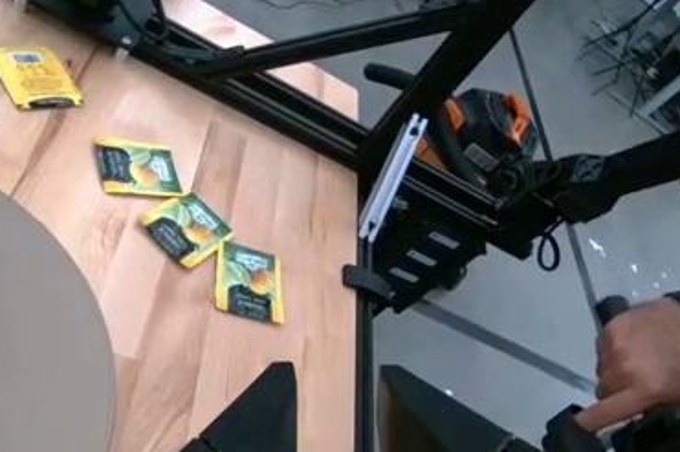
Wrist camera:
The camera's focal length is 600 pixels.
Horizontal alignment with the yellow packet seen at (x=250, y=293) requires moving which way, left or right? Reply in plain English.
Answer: I'd say left.
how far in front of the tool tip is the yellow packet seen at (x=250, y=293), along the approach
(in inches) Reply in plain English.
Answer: That'd be 16.3 in.
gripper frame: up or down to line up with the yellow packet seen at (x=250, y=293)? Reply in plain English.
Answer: The gripper should go down.
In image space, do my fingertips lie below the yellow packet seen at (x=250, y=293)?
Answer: Yes.
